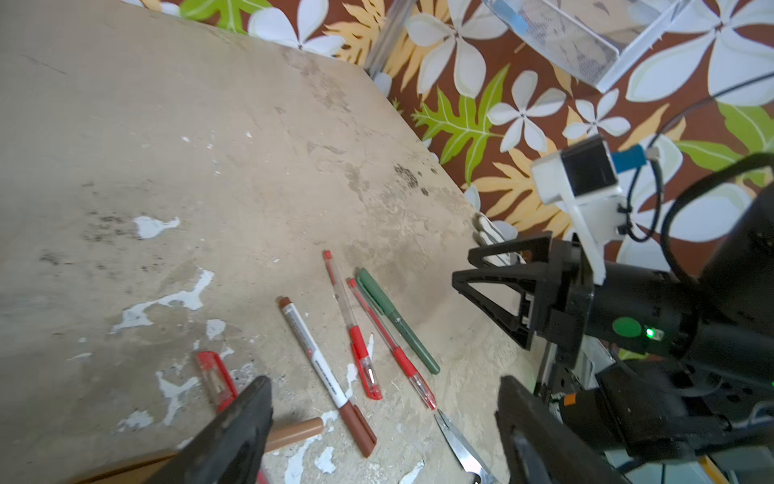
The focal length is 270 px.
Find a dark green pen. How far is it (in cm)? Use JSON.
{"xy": [367, 281], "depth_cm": 31.0}
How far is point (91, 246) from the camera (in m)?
0.197
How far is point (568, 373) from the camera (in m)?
0.425
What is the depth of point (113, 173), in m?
0.231
